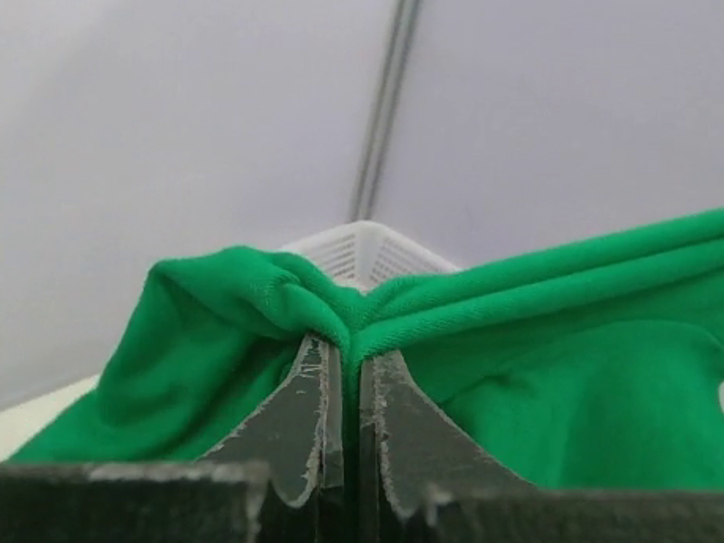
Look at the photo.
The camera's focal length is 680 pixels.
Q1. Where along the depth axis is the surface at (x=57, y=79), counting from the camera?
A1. 67.1 centimetres

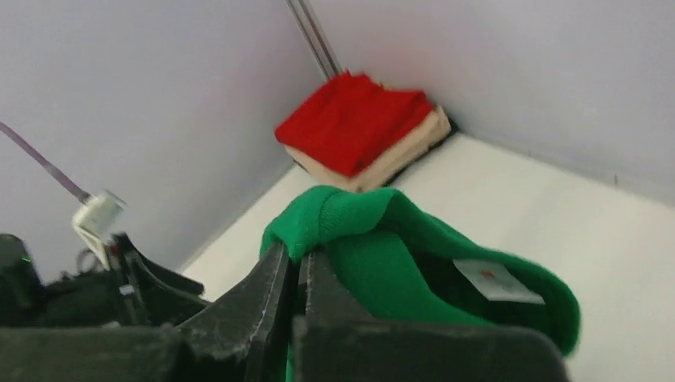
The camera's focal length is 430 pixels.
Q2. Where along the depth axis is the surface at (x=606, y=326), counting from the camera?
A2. 48.1 centimetres

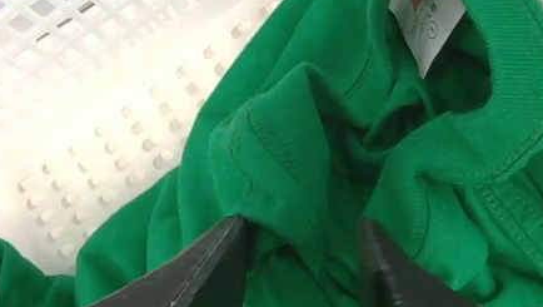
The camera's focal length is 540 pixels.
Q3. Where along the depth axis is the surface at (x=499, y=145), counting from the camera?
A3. 13.3 centimetres

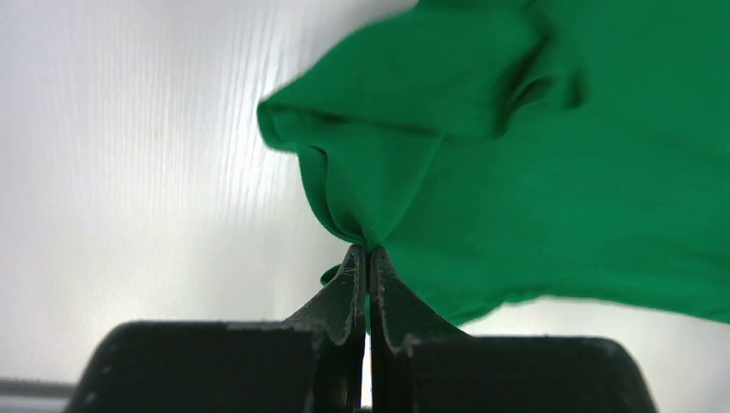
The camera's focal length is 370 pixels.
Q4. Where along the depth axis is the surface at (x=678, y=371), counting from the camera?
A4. 37.6 centimetres

